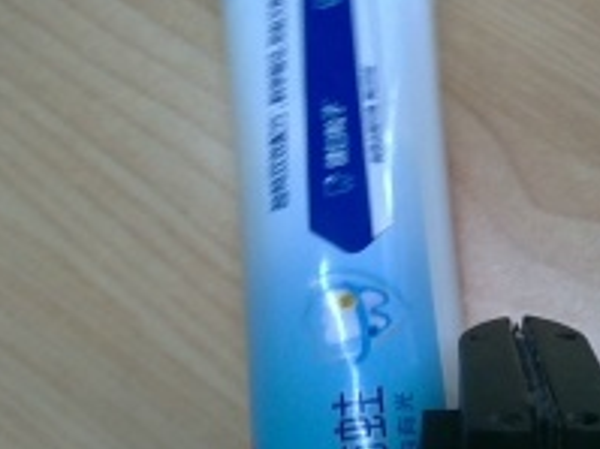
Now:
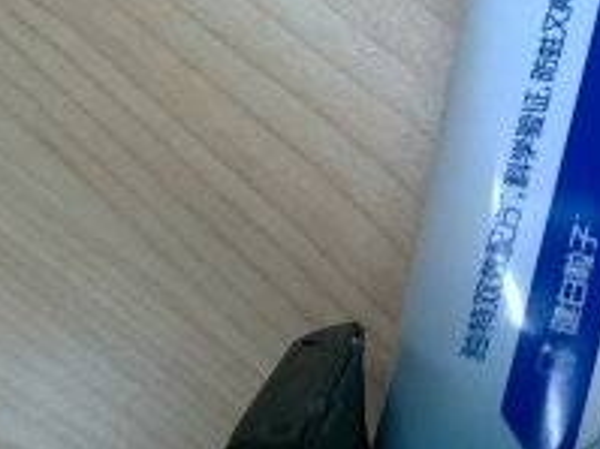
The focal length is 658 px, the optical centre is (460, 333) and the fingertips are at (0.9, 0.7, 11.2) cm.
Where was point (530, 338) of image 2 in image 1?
[315, 178]
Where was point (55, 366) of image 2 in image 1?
out of view
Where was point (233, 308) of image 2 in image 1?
[108, 260]
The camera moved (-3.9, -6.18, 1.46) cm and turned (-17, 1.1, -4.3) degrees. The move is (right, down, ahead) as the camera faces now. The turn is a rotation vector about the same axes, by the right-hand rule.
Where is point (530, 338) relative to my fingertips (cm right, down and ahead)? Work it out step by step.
Same point in image 1: (315, 178)
Lens distortion: small
With the camera's turn undone = (315, 178) rotated by (17, -1.1, 4.3) degrees = (304, -65)
Parallax in y = -65 - 338 = -403 px
Pixels from centre = -65 - 333 = -398 px
Depth = (focal length × move down - pixels from centre × move ahead) / parallax = (658 × (-6.18) - (-398) × 1.46) / (-403) = (-4066.44 - (-581.08)) / (-403) = -3485.36 / (-403) = 8.6 cm
Right of the camera = (x - centre x) × depth / focal length = (530 - 460) × 8.6 / 658 = 0.9 cm
Down from the camera = (y - centre y) × depth / focal length = (338 - 333) × 8.6 / 658 = 0.1 cm
Offset = (right, down, depth) - fingertips = (0.9, 0.1, 8.6) - (0.9, 0.7, 11.2) = (0.0, -0.6, -2.6) cm
Between the fingers? maybe
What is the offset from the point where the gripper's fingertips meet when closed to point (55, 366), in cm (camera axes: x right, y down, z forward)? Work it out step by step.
Same point in image 1: out of view, so can't triangulate
Estimated depth ≈ 12.5 cm
Right of the camera = (x - centre x) × depth / focal length = (55 - 460) × 12.5 / 658 = -7.7 cm
Down from the camera = (y - centre y) × depth / focal length = (366 - 333) × 12.5 / 658 = 0.6 cm
Offset = (right, down, depth) - fingertips = (-7.7, 0.6, 12.5) - (0.9, 0.7, 11.2) = (-8.6, -0.1, 1.3) cm
Between the fingers? no
